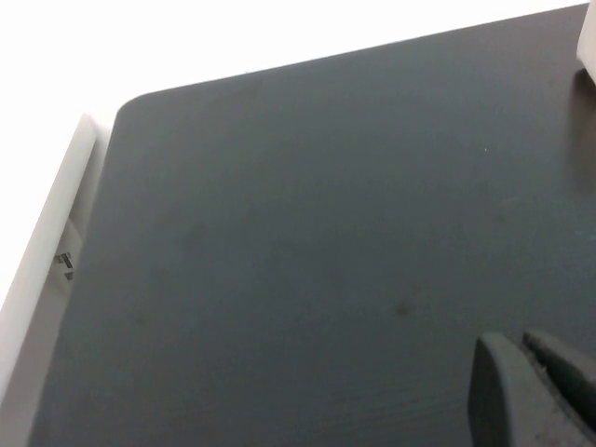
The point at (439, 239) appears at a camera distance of 35.3 cm.
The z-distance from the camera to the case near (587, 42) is 44.8 cm.
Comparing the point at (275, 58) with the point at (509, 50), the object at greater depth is the point at (275, 58).
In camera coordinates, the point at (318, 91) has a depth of 52.0 cm.
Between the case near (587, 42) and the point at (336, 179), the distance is 23.1 cm.
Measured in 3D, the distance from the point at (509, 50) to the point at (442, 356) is 33.3 cm.
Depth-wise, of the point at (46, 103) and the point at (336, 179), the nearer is the point at (336, 179).
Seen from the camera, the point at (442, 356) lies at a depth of 29.2 cm.
